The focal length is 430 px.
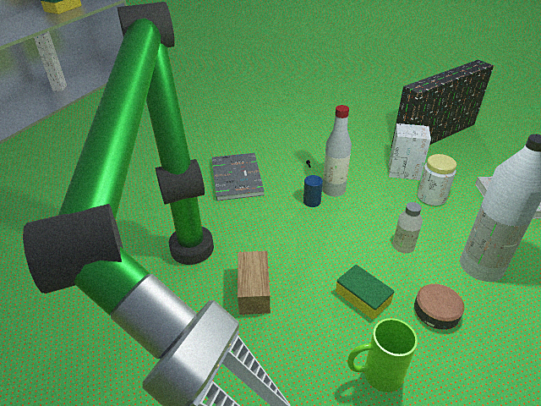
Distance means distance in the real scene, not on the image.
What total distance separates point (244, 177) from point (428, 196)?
0.462 metres

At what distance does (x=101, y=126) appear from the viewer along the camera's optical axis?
0.520 metres

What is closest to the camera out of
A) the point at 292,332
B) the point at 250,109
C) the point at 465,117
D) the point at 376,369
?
the point at 376,369

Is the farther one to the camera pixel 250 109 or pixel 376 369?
pixel 250 109

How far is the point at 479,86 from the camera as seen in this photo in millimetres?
1255

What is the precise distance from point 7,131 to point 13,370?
864 millimetres

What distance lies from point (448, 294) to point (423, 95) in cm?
54.8

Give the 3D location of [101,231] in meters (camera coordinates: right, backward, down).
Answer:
(-0.160, -0.413, 0.027)

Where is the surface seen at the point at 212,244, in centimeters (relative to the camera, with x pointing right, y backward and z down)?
(-12.6, -94.3, 8.9)

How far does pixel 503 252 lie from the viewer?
82.8 cm

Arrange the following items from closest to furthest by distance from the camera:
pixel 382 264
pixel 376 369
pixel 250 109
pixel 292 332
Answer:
1. pixel 376 369
2. pixel 292 332
3. pixel 382 264
4. pixel 250 109

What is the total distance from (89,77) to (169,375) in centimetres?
152.7

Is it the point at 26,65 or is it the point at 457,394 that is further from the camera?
the point at 26,65

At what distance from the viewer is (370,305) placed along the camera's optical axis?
799mm

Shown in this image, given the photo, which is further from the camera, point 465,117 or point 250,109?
point 250,109

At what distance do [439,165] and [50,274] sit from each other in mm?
862

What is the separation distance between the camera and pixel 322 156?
48.69 inches

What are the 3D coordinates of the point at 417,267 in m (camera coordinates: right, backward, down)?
(0.309, -0.914, 0.136)

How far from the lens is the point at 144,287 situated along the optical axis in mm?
419

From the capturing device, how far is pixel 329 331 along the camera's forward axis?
79.9 centimetres

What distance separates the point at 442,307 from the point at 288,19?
5.793ft

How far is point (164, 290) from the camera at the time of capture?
16.96 inches

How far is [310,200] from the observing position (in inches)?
41.39
